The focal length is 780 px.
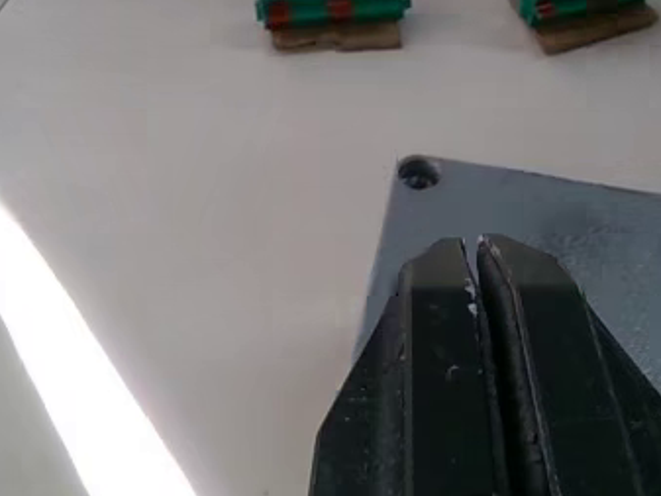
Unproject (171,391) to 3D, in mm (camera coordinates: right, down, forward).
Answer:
(-35, 32, 178)

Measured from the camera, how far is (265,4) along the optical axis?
0.240 metres

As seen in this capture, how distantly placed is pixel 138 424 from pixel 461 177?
3.53 inches

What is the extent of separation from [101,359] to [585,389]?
0.458ft

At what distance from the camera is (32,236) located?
0.206 metres

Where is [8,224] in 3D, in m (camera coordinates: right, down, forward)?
(-0.084, -0.006, 0.208)

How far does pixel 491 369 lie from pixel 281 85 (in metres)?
0.179

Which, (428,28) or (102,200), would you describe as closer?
(102,200)

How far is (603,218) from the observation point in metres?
0.136

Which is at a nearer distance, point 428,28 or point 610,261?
point 610,261

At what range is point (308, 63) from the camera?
0.242 meters

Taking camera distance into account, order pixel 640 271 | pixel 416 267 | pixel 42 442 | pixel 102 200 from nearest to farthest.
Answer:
pixel 416 267 → pixel 640 271 → pixel 42 442 → pixel 102 200

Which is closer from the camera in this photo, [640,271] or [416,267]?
[416,267]

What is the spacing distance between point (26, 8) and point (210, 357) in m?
0.151

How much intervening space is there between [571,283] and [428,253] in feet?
0.053

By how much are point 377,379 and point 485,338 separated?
0.011 metres

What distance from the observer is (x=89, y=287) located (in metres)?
0.195

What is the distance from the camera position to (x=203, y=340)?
18.5 centimetres

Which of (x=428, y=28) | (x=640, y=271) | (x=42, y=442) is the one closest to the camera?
(x=640, y=271)

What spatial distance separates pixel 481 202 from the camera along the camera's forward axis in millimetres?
137

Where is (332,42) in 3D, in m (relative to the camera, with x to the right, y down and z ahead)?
(0.001, -0.066, 0.245)

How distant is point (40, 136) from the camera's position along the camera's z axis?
0.227 meters

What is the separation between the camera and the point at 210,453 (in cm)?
17.0
